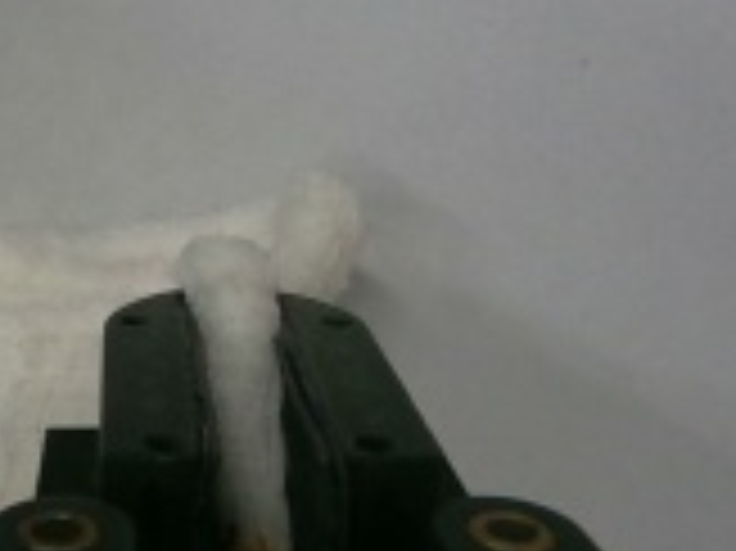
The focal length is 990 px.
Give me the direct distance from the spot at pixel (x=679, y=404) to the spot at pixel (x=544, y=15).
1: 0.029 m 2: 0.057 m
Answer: 2: 0.057 m
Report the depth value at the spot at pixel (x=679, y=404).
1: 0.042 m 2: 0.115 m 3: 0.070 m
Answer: 2: 0.115 m
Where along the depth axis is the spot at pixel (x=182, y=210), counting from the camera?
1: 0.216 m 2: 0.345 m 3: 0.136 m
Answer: 3: 0.136 m
